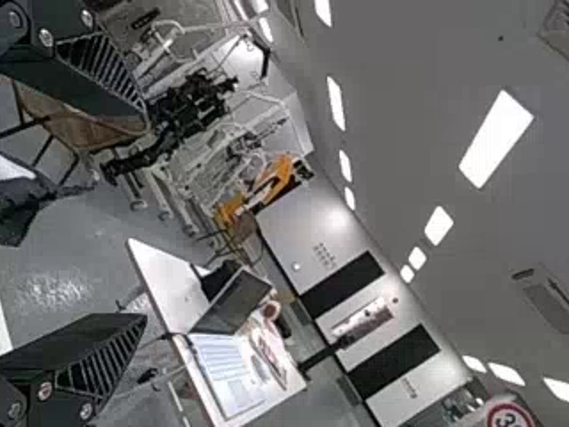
Seen from the camera, of pixel (361,271) and pixel (470,239) the further one is pixel (361,271).
Straight-line distance, pixel (64,212) to pixel (361,271): 23.2 feet.
Pixel (162,125) sits 10.8 feet from the camera.
Depth-wise, of pixel (480,285) and pixel (64,212), the nearer is pixel (64,212).
In terms of distance to the camera, between pixel (523,32) and pixel (431,130) the larger belongs to pixel (431,130).
